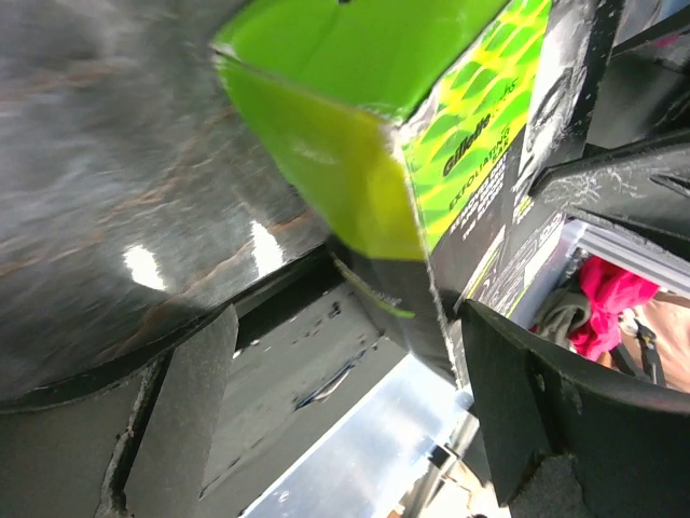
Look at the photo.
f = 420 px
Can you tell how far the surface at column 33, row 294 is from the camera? 8.8 cm from the camera.
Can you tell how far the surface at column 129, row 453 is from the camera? 7.9 cm from the camera.
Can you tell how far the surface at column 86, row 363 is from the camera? 10.6 cm from the camera.
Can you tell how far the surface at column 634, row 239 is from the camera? 15.4 cm from the camera.
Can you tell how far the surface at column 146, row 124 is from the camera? 8.8 cm from the camera.
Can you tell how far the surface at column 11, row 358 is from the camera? 9.1 cm from the camera.
